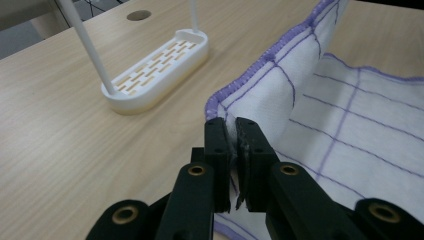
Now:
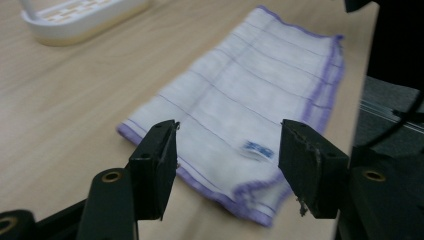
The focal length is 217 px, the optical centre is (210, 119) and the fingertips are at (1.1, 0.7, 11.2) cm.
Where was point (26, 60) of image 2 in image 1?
[107, 134]
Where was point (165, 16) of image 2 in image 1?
[227, 66]
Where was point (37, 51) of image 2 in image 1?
[115, 122]
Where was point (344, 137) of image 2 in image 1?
out of view
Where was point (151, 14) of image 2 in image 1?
[213, 65]
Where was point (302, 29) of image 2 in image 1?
[381, 73]
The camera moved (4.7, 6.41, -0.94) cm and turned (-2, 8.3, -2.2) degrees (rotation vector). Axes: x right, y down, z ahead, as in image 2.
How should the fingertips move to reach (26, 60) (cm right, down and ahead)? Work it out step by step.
In image 1: (107, 134)
Lens distortion: small
With the camera's turn undone = (107, 134) rotated by (2, -8.3, 2.2) degrees = (65, 122)
Shift in y = 122 - 60 = 62 px
Pixels from centre = 122 - 119 = 3 px
Depth = (focal length * move down - pixels from centre * move ahead) / shift = (217 * 6.41 - 3 * (-0.94)) / 62 = (1390.97 - (-2.82)) / 62 = 1393.79 / 62 = 22.5 cm
Right of the camera: about -19.3 cm
Down from the camera: about -6.2 cm
From the fingertips = (right, down, depth) - fingertips = (-19.3, -6.2, 22.5) - (1.1, 0.7, 11.2) = (-20.4, -6.9, 11.3) cm
Would closing now pinch that exact spot? no
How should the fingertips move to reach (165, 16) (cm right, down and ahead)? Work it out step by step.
In image 1: (227, 66)
Lens distortion: small
With the camera's turn undone = (227, 66) rotated by (2, -8.3, 2.2) degrees = (198, 58)
Shift in y = 58 - 16 = 42 px
Pixels from centre = 58 - 119 = -61 px
Depth = (focal length * move down - pixels from centre * move ahead) / shift = (217 * 6.41 - (-61) * (-0.94)) / 42 = (1390.97 - 57.34) / 42 = 1333.63 / 42 = 31.8 cm
Right of the camera = (x - centre x) * depth / focal length = (165 - 210) * 31.8 / 217 = -6.6 cm
Down from the camera = (y - centre y) * depth / focal length = (16 - 119) * 31.8 / 217 = -15.1 cm
From the fingertips = (right, down, depth) - fingertips = (-6.6, -15.1, 31.8) - (1.1, 0.7, 11.2) = (-7.7, -15.8, 20.6) cm
Would closing now pinch that exact spot? no
